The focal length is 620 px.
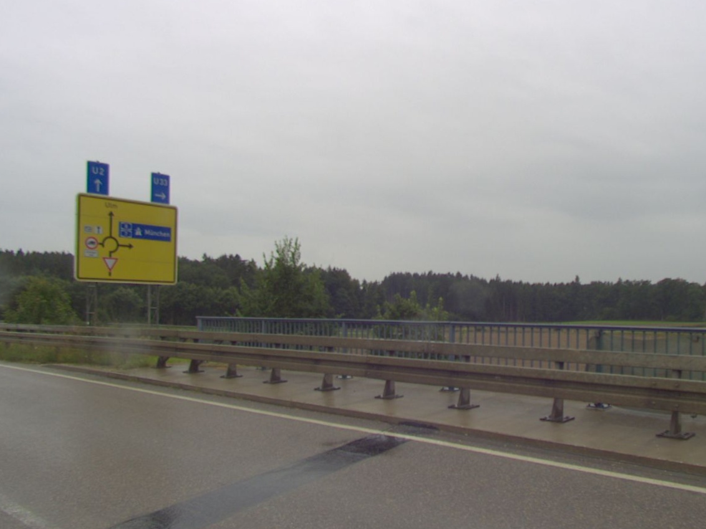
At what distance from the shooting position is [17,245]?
17.8 meters

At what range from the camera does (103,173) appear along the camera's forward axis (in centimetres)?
1886

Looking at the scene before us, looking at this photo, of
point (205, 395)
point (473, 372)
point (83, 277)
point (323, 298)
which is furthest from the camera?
point (323, 298)

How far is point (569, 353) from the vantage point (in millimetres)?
6769

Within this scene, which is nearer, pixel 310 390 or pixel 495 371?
pixel 495 371

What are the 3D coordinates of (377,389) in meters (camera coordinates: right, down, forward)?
(0.39, 1.92, 9.78)

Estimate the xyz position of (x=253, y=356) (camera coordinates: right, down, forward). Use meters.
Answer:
(-1.67, 1.53, 10.74)

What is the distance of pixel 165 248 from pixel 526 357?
1511cm

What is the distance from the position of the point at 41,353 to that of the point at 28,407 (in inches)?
343

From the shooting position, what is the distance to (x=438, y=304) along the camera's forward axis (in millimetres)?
17941

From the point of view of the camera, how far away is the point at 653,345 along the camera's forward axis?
22.8ft

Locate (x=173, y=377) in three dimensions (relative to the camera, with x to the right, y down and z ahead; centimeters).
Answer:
(-337, 210, 1208)

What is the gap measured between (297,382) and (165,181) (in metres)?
11.4

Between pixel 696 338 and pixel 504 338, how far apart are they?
2504 mm

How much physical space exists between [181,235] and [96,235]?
7.84 ft

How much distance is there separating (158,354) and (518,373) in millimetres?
8497

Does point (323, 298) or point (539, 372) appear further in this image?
point (323, 298)

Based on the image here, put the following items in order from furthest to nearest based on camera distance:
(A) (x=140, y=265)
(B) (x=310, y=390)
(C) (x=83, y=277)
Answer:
(A) (x=140, y=265), (C) (x=83, y=277), (B) (x=310, y=390)

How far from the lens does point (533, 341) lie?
26.8ft

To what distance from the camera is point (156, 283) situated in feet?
64.7

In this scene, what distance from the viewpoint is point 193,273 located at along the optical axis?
1990cm

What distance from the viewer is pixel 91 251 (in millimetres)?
18533

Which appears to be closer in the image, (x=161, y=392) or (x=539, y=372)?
(x=539, y=372)
